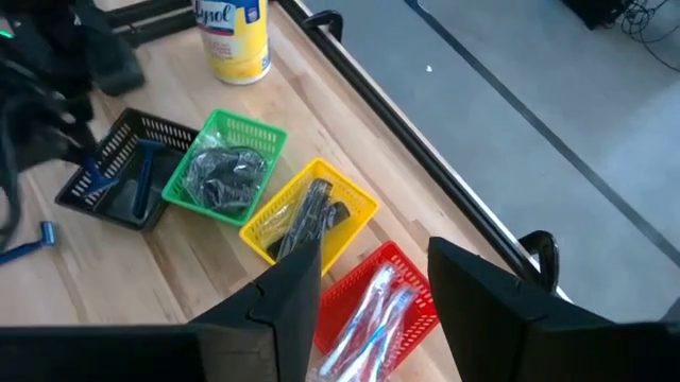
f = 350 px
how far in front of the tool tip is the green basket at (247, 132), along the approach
Roughly 41.1 cm

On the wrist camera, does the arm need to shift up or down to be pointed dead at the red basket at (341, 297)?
Down

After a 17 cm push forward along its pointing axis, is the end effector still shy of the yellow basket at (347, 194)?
Yes

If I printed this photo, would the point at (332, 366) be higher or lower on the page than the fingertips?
Lower

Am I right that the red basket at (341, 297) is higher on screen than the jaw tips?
No

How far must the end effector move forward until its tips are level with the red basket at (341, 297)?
Roughly 28.0 cm

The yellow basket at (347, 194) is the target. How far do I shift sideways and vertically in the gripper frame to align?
Left by 0.9 cm and down by 11.8 cm

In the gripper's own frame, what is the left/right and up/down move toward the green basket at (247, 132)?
Left by 15.8 cm and down by 4.0 cm

